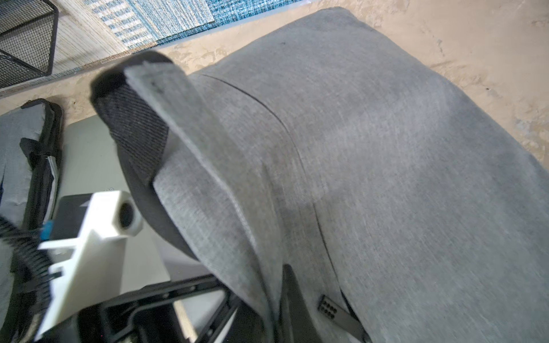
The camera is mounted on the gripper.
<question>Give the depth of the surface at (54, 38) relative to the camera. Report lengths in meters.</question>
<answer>It's about 0.318 m away.</answer>
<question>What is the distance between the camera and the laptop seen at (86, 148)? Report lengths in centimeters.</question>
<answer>Roughly 34.1 cm.</answer>
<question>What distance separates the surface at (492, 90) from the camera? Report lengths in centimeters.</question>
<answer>It's 22.5 cm away.</answer>
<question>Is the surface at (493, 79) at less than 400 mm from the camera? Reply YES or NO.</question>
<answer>YES</answer>
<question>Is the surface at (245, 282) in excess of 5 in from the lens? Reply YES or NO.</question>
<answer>NO</answer>
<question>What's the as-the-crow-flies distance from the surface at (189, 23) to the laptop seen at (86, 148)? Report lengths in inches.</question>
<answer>roughly 11.5 in</answer>
